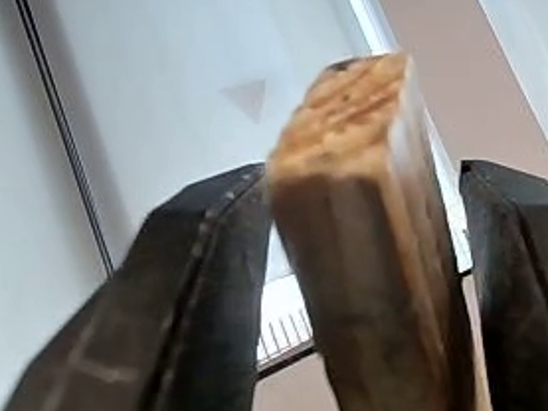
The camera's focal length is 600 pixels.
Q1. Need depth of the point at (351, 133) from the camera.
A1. Depth: 7.5 cm.

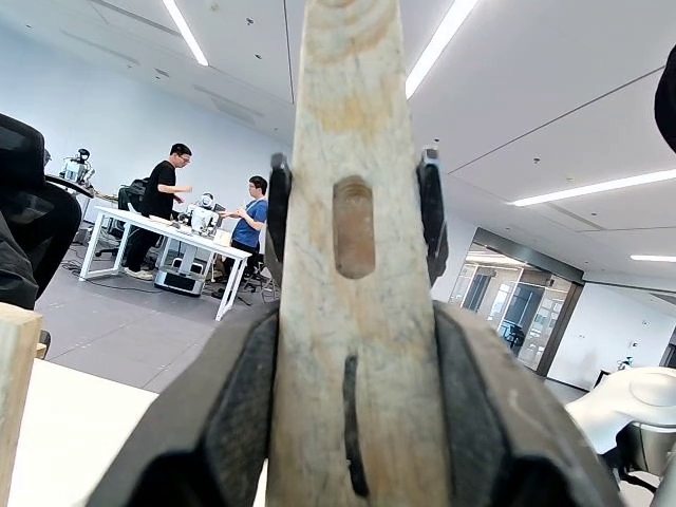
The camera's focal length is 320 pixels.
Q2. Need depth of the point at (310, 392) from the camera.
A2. Depth: 7.7 cm.

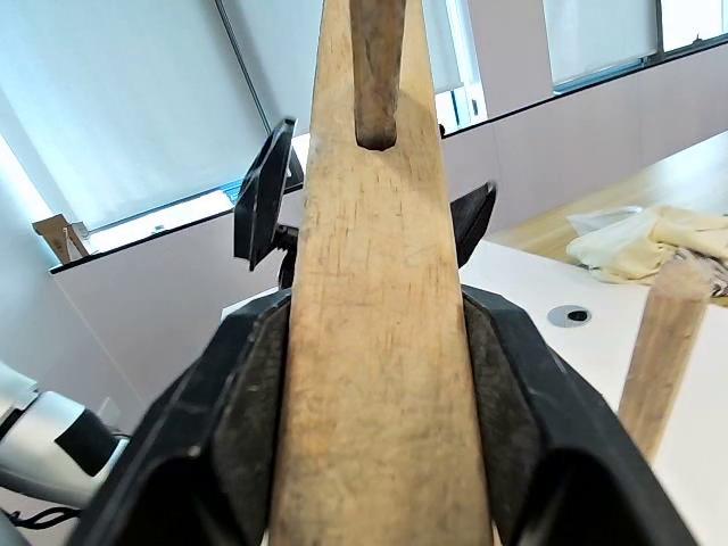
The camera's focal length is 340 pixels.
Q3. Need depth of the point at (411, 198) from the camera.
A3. Depth: 9.2 cm.

